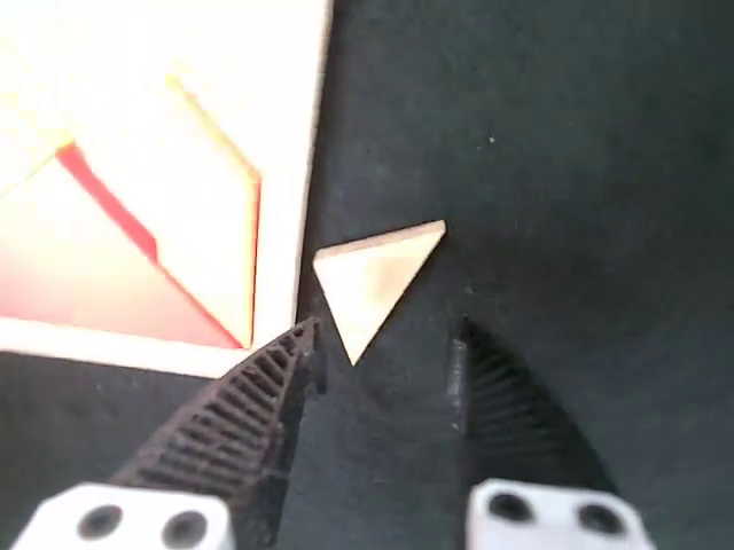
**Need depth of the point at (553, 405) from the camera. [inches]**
approx. 3.9 in

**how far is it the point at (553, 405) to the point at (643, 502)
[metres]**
approx. 0.108 m

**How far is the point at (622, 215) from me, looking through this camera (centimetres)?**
approx. 13.9 cm

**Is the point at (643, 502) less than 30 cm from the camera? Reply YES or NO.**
YES

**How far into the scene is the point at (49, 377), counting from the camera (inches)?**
approx. 6.5 in

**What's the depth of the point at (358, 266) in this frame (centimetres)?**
approx. 13.8 cm

